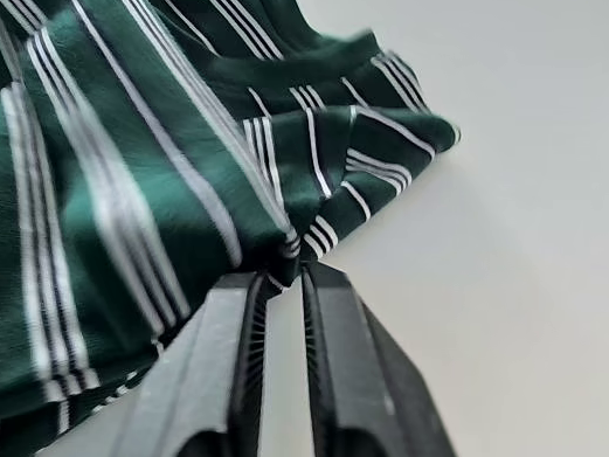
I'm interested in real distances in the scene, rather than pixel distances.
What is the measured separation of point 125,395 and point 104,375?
10 millimetres

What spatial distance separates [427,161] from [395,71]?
5.4 centimetres

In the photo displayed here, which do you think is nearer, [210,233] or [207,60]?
[210,233]

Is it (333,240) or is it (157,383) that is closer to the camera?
(157,383)

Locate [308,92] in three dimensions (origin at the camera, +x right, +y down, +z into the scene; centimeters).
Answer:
(0.1, -6.4, 17.3)

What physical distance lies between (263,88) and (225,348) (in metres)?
0.14

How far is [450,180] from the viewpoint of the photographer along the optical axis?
0.509 ft

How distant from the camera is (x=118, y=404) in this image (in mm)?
100

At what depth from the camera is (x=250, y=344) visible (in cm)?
6.6

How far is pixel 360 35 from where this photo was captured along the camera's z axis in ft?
0.62

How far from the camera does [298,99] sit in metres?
0.17

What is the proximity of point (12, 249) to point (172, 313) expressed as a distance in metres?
0.05

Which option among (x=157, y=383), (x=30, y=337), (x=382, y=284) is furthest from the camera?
(x=382, y=284)

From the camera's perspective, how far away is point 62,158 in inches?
4.59

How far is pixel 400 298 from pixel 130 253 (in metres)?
0.09

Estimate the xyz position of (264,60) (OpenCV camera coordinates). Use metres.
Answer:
(-0.020, -0.082, 0.178)

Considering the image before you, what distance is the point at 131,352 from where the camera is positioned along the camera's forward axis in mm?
96

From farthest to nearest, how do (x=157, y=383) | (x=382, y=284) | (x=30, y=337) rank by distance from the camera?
(x=382, y=284)
(x=30, y=337)
(x=157, y=383)

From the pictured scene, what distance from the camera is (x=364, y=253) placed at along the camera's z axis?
0.13 m

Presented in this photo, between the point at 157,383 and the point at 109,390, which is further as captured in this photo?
the point at 109,390

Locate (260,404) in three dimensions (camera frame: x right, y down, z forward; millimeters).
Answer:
(-9, 35, 68)

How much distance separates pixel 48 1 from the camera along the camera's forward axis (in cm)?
15.2

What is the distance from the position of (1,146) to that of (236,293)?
0.10 meters
